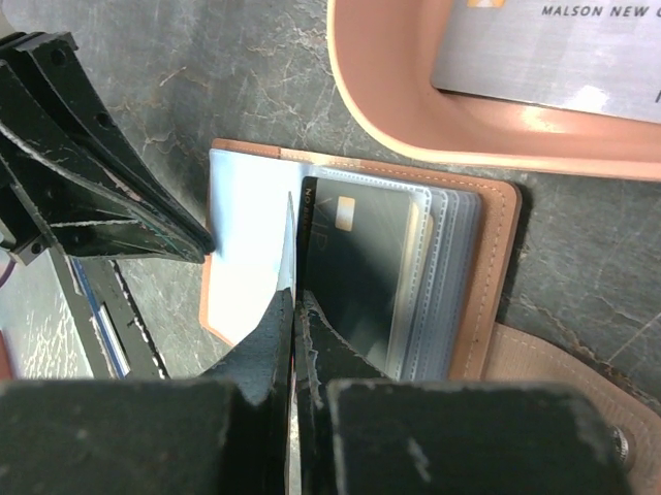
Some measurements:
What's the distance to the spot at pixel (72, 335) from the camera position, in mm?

427

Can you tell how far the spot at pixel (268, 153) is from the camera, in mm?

200

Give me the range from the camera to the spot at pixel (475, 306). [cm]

13.3

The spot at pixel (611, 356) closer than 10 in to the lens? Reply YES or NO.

YES.

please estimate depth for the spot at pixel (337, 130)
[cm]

17.3

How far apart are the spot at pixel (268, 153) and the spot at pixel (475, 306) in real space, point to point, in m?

0.114

